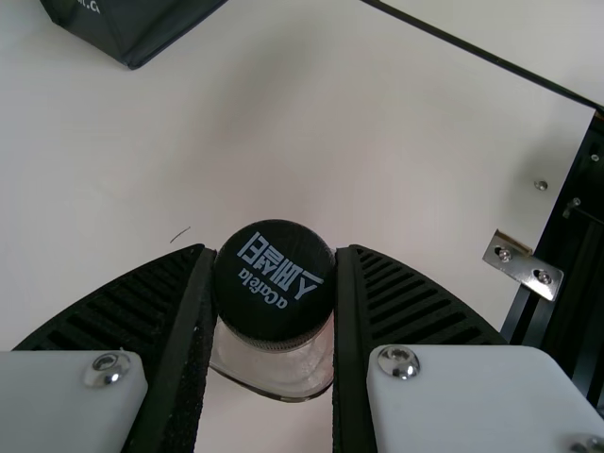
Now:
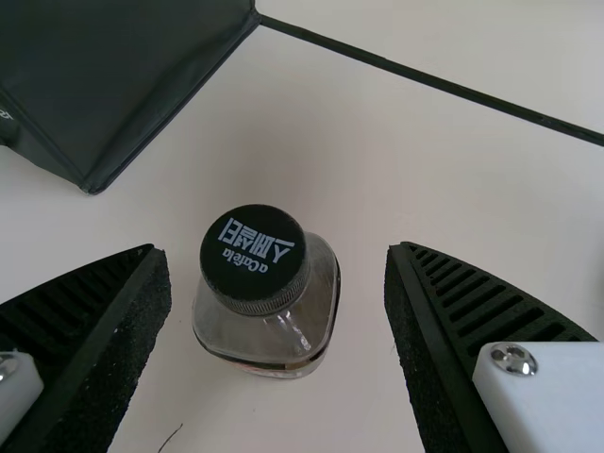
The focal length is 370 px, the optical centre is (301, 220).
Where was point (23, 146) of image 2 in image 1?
[76, 24]
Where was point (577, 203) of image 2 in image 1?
[511, 121]
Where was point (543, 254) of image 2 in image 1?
[478, 152]
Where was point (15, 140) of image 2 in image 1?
[69, 19]
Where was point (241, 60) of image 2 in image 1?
out of view
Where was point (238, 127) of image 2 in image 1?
[251, 36]
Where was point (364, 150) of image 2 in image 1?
[351, 65]
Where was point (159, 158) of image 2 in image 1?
[185, 50]
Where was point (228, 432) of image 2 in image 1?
[222, 236]
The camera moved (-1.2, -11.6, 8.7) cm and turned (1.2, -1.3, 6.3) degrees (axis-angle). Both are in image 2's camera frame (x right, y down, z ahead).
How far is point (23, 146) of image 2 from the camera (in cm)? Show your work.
Match in image 1: (76, 24)
Lens distortion: small
Without the rotation = (76, 24) rotated by (-1.2, 1.3, -6.3) degrees = (70, 61)
Disparity in y = 61 - 146 = -85 px
Pixels from centre = 61 - 220 = -159 px
Depth = (focal length * move down - pixels from centre * move ahead) / disparity = (370 * (-11.6) - (-159) * 8.7) / (-85) = (-4292 - (-1383.3)) / (-85) = -2908.7 / (-85) = 34.2 cm
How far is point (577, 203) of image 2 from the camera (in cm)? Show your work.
Match in image 1: (511, 121)
Lens distortion: small
Without the rotation = (511, 121) rotated by (-1.2, 1.3, -6.3) degrees = (509, 105)
Disparity in y = 105 - 203 = -98 px
Pixels from centre = 105 - 220 = -115 px
Depth = (focal length * move down - pixels from centre * move ahead) / disparity = (370 * (-11.6) - (-115) * 8.7) / (-98) = (-4292 - (-1000.5)) / (-98) = -3291.5 / (-98) = 33.6 cm
